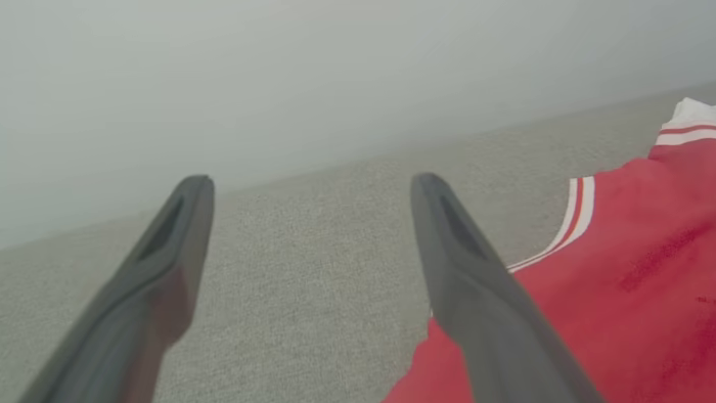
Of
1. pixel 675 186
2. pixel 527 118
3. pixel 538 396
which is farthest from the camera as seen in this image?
pixel 527 118

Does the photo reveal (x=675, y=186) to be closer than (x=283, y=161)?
Yes

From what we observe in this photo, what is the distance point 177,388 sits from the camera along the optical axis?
10.14 inches

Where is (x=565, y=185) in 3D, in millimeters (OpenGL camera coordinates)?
(142, 11, -349)

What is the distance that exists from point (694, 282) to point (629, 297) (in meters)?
0.031

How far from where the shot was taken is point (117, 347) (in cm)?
7.0

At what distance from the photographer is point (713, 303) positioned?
0.753 ft

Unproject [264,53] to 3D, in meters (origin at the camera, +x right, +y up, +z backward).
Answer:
(-0.101, 0.160, -0.522)

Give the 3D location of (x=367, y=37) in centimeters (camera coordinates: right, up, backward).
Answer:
(1.1, 18.0, -53.3)

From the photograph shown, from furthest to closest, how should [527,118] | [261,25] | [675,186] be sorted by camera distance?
1. [527,118]
2. [261,25]
3. [675,186]

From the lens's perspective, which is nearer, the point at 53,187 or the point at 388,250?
the point at 388,250

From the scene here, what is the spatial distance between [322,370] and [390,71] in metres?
0.387

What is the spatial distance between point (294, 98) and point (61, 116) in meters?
0.254

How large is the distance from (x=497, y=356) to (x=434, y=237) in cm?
2.4

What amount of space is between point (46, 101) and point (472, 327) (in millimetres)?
568

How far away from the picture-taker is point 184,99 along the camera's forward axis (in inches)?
20.92

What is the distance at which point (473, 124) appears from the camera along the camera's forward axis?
612 millimetres

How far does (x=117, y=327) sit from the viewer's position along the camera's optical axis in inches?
2.79

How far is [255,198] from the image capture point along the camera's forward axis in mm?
417

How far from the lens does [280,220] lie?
1.237ft

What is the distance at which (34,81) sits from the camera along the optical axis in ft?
1.619

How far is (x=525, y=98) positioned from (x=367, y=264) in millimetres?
392

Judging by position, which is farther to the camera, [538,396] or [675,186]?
[675,186]
